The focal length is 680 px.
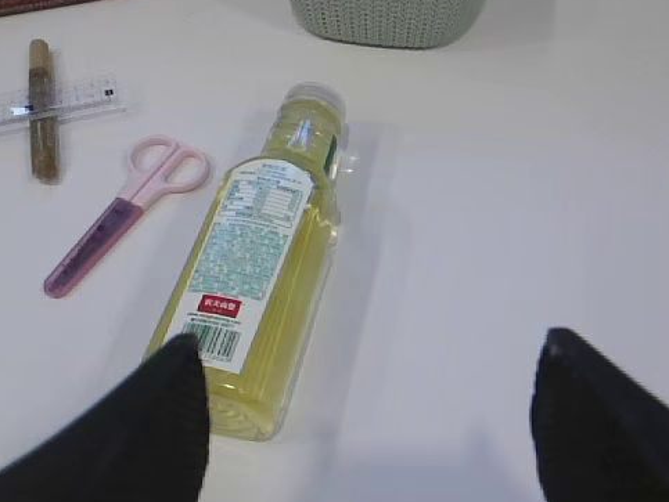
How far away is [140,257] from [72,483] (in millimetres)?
331

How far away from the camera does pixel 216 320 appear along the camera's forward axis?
304mm

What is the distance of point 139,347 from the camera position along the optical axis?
36.6 cm

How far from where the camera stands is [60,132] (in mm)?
454

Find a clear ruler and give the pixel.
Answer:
[25, 109]

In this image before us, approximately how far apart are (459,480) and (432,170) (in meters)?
0.190

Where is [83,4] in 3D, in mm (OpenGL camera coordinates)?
(-193, 190, -528)

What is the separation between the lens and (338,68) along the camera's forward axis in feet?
1.587

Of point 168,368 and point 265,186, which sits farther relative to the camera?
point 265,186

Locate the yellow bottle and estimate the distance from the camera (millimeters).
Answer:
(262, 262), 320 millimeters

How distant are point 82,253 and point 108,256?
0.045 feet

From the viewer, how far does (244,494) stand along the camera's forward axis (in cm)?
32.5

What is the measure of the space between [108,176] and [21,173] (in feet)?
0.174

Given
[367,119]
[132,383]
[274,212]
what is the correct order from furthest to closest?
1. [367,119]
2. [274,212]
3. [132,383]

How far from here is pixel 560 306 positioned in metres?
0.372

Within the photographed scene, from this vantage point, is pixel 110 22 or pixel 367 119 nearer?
pixel 367 119

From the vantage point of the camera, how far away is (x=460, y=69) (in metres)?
0.480

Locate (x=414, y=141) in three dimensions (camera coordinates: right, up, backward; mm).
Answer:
(53, 72, -443)

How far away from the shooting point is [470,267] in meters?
0.388
